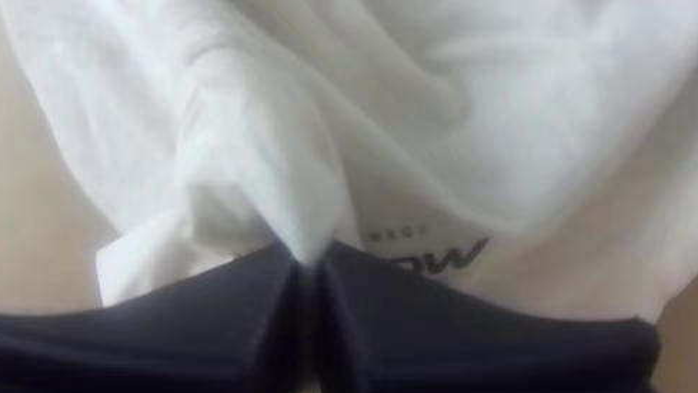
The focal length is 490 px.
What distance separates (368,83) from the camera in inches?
6.94

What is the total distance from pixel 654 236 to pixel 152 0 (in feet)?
0.70

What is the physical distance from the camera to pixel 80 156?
169 millimetres

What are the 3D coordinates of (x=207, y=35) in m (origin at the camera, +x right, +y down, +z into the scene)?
(-0.043, -0.048, 0.138)

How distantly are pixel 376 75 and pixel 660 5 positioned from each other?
0.441 feet

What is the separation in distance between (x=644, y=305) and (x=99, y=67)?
23.5 cm

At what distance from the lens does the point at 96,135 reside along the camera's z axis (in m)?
0.17

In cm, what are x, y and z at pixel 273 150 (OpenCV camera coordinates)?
(-1.7, -1.0, 11.2)

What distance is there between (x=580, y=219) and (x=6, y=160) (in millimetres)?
244

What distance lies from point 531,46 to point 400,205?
0.277 feet

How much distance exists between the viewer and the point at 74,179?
0.18 m

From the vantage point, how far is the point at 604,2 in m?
0.18

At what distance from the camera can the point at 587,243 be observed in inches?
6.92

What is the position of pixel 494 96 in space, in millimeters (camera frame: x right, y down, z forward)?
(56, -37, 178)

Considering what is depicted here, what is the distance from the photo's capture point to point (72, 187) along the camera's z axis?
7.18 inches

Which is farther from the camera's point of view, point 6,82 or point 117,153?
point 6,82

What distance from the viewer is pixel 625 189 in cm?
17.8

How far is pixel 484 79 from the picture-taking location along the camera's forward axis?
0.18 metres
